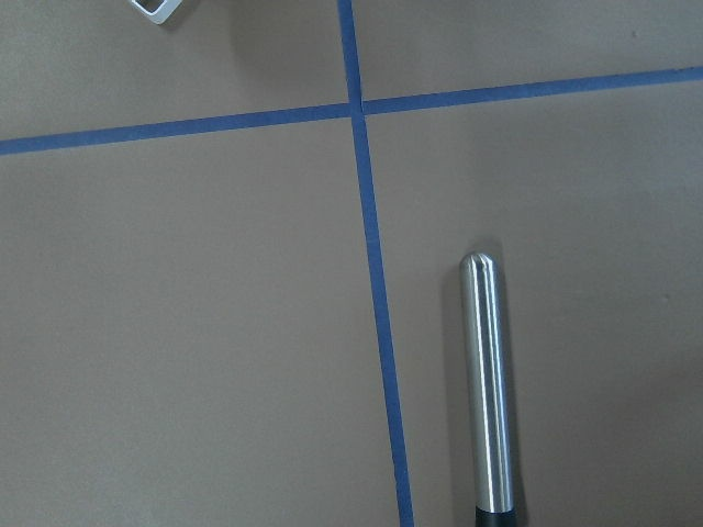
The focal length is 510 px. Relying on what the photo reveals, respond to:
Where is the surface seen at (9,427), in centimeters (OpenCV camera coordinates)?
(-23.6, 11.1, 34.9)

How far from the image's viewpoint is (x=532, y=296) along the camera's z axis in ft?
1.197

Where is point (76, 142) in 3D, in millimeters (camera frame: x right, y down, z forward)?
(-189, -85, 349)

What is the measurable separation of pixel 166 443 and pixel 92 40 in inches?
11.11

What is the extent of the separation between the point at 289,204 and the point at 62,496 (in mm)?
256

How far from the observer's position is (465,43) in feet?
1.183

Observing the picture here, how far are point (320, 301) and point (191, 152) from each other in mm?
136

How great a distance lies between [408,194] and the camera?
360mm

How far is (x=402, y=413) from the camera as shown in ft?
1.186

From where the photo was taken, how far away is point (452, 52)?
0.360 metres

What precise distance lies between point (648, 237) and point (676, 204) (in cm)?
3.1

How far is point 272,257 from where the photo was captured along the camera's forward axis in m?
0.356

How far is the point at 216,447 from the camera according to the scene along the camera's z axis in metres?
0.356

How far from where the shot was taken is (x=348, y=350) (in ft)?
1.179

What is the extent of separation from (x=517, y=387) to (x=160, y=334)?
0.254 m

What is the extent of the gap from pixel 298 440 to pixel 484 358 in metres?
0.142

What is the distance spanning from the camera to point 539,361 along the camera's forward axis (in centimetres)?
36.6

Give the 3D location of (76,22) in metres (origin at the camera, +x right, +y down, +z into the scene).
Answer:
(-0.189, -0.167, 0.348)
